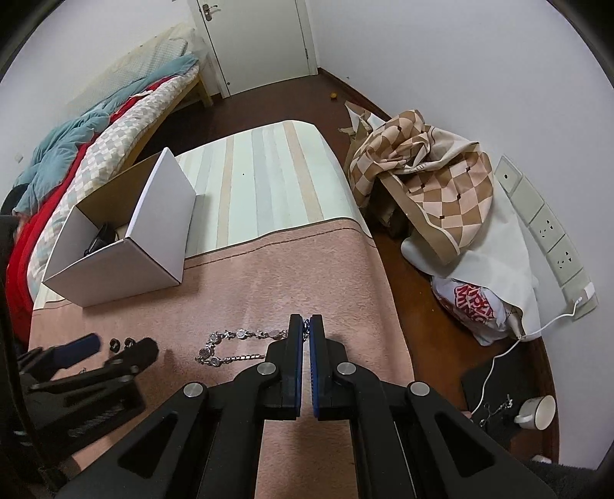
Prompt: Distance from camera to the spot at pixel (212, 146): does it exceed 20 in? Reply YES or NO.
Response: NO

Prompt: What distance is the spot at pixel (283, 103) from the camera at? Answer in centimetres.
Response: Roughly 138.4 cm.

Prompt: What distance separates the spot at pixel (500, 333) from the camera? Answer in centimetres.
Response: I'd estimate 38.8 cm.

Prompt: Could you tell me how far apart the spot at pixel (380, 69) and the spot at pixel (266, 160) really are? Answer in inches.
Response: ~41.8 in

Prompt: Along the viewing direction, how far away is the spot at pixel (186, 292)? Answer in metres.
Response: The spot at pixel (186, 292) sits about 0.178 m away.

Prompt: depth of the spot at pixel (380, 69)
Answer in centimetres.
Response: Estimated at 81.5 cm.

